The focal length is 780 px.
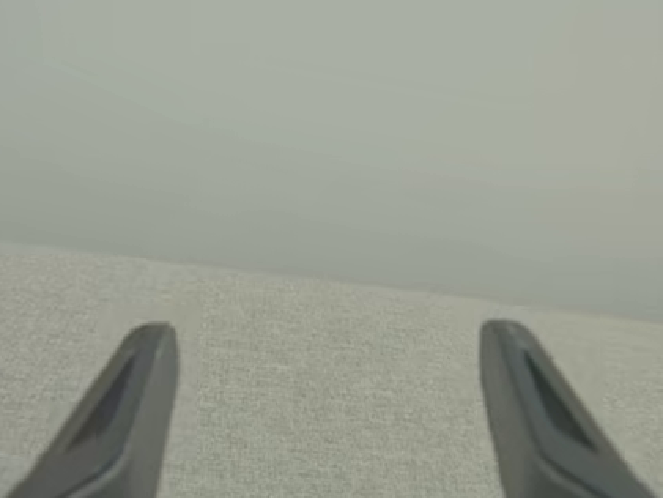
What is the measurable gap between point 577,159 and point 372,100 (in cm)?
19.1

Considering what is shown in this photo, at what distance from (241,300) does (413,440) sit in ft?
0.47

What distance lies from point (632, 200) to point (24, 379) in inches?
22.52

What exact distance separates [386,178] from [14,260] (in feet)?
1.17

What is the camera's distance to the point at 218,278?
0.47 meters

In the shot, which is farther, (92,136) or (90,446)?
(92,136)

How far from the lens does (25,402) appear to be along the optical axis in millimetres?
319

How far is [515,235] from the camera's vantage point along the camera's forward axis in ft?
2.39

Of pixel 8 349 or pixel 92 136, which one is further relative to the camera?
pixel 92 136

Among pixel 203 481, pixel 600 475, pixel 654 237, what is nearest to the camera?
pixel 600 475

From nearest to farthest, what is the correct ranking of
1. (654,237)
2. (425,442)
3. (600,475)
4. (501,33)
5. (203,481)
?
(600,475)
(203,481)
(425,442)
(501,33)
(654,237)

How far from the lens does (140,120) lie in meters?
0.67

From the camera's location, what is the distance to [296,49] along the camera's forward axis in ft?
2.13

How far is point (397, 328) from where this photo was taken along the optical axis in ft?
1.44

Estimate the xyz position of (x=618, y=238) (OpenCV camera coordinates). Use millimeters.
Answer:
(268, -10, 733)

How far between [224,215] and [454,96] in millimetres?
230

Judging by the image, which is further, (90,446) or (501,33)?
(501,33)

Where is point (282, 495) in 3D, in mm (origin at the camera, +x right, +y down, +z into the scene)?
(-19, 96, 294)

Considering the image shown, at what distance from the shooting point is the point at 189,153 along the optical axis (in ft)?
2.25

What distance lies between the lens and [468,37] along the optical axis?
64.8 centimetres

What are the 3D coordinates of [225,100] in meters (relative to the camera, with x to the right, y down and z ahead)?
(-0.091, -0.129, 0.667)

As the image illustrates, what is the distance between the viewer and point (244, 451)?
314mm

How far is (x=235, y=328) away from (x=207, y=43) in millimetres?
327
